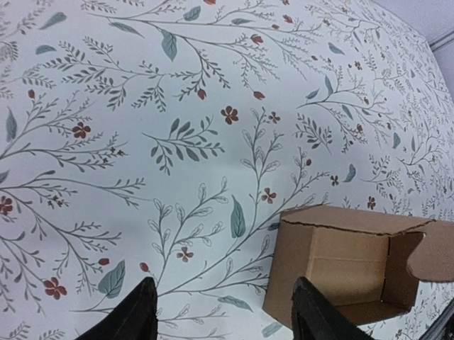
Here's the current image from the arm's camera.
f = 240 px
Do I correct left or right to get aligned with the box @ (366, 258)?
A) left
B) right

B

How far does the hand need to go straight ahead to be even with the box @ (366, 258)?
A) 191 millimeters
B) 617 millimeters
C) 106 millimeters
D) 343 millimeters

C

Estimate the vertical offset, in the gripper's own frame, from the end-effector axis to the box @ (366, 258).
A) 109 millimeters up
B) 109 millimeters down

B

